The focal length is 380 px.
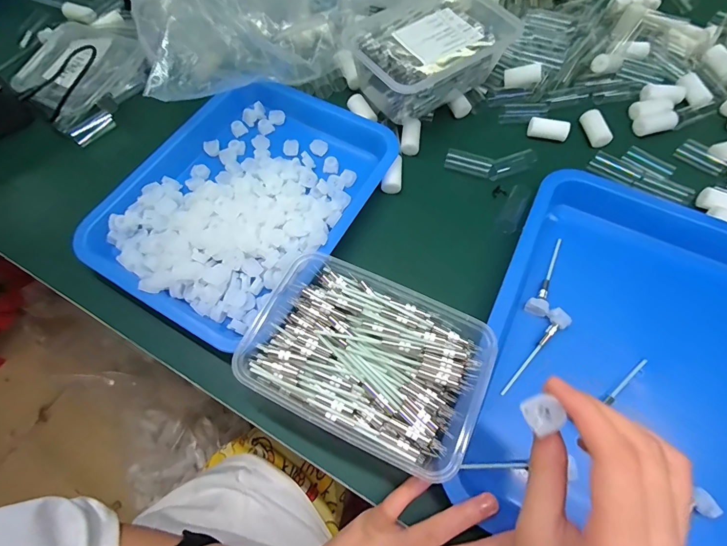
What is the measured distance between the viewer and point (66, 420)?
1004mm

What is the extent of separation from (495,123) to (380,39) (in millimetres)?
166

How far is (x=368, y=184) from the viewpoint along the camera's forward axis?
14.93 inches

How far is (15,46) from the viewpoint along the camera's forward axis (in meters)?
0.49

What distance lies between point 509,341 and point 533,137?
25.2cm

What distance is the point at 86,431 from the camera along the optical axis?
39.72 inches

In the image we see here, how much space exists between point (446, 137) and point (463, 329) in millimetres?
252

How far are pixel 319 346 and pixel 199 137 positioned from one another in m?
0.29

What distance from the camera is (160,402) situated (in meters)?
0.82

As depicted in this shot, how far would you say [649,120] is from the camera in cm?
44.3

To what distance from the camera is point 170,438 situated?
0.84 m

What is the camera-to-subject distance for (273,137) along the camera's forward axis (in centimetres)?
43.5

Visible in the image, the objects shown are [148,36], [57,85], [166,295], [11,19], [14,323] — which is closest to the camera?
[166,295]

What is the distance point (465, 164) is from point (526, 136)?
9.6 cm

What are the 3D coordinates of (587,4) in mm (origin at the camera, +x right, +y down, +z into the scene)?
(299, -361, 513)

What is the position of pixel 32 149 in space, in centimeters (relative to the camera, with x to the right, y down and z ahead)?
(-39.5, -14.8, 43.7)

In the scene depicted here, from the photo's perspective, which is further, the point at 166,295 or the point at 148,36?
the point at 148,36

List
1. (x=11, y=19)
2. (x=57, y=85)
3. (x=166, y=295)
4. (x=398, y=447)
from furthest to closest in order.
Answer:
(x=11, y=19)
(x=57, y=85)
(x=166, y=295)
(x=398, y=447)

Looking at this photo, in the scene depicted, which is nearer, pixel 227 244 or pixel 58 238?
pixel 227 244

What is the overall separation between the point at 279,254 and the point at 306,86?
0.24 m

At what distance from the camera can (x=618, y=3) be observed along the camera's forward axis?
0.52m

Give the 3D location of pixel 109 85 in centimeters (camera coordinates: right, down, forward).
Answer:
(-29.5, -21.7, 42.7)

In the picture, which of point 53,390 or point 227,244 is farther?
point 53,390
